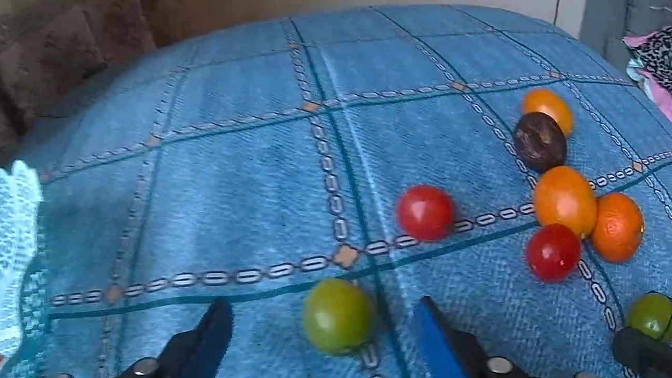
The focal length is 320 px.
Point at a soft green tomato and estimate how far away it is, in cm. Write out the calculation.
Pixel: (337, 308)
Endpoints: (303, 316), (373, 316)
Apparent span = 373 − 303 = 70 px
Physical span ≈ 2.6 cm
Depth = focal length × physical span ÷ apparent span = 320 × 2.6 ÷ 70 = 11.9 cm
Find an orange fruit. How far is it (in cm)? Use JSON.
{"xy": [562, 197], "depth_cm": 12.7}
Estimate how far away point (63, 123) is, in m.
0.27
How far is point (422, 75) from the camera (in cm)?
24.8
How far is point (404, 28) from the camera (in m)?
0.33
